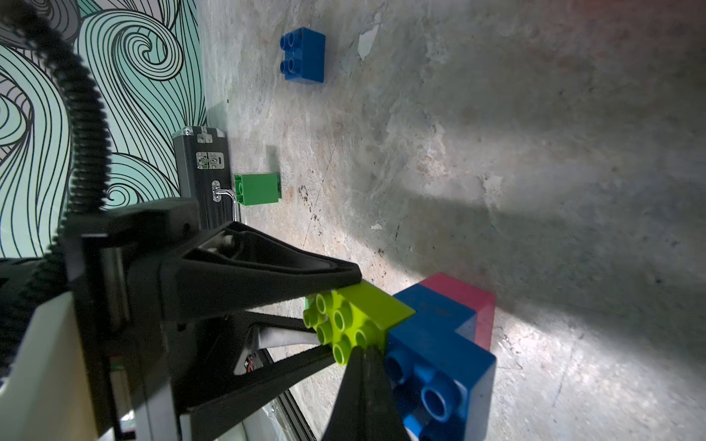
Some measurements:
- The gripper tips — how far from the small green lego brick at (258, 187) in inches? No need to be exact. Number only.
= 9
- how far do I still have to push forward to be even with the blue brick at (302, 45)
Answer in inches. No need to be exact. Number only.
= 6
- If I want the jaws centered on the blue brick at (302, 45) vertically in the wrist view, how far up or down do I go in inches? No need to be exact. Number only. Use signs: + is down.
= -4
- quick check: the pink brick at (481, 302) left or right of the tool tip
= right
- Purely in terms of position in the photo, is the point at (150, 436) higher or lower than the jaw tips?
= lower
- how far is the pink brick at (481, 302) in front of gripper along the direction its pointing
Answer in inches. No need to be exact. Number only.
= 1
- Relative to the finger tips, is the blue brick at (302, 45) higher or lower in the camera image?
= higher
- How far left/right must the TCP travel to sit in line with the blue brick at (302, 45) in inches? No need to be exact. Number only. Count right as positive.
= -2
